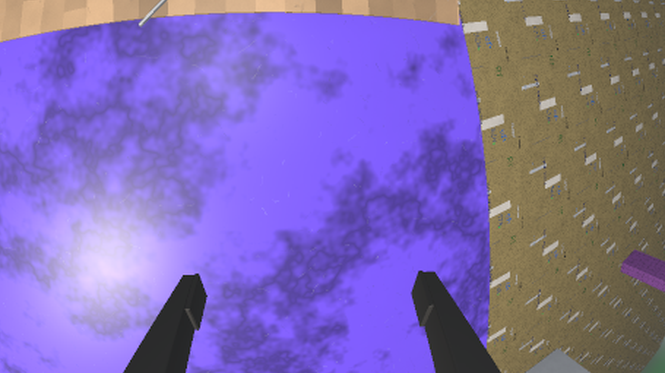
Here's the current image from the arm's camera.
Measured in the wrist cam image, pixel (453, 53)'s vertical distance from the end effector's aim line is 6.2 centimetres up.
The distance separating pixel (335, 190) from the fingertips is 10.6 centimetres.
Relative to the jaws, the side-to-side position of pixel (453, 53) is 11.4 centimetres to the right.
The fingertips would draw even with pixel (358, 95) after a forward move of 12.8 centimetres.
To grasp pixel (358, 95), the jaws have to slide right.
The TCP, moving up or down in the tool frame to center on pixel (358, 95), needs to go 3.5 centimetres up.
